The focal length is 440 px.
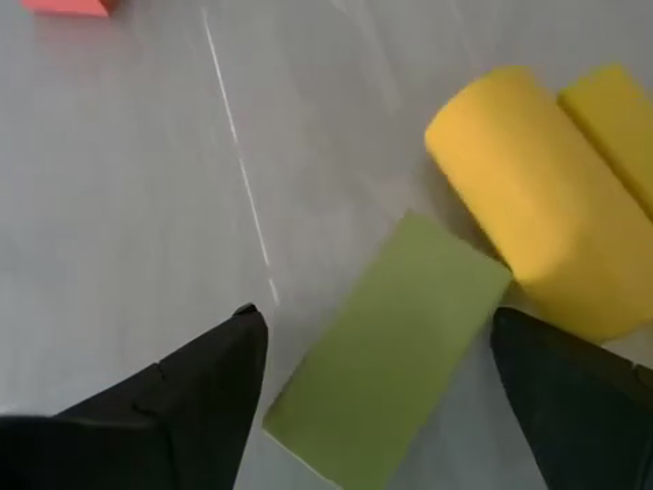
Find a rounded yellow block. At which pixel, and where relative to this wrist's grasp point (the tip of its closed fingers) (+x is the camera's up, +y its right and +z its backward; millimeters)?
(554, 259), offset (17, 32, 21)

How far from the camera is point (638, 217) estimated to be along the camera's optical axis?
0.280 ft

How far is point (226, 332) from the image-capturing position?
9.0cm

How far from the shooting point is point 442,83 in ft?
0.412

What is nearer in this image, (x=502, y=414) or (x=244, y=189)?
(x=502, y=414)

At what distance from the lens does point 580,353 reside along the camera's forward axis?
7.7 cm

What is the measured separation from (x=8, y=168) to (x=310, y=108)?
0.298 feet

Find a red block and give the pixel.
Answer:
(65, 6)

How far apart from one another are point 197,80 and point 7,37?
6.7 centimetres

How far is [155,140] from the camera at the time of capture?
5.12 inches

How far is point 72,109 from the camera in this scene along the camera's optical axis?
0.135 metres

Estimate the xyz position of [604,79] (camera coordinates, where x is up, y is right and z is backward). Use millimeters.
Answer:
(37, 63, -96)

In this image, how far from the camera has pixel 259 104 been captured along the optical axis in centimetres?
13.0

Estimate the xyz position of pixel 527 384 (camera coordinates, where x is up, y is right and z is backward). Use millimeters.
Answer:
(-29, 41, -88)

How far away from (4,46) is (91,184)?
6.0 centimetres

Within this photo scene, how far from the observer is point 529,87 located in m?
0.094

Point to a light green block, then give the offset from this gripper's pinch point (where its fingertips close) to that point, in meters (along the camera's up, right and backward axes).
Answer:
(388, 357), offset (-0.004, -0.001, 0.013)

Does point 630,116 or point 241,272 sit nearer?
point 630,116

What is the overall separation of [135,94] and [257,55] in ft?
0.127

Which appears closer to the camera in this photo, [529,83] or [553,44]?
[529,83]
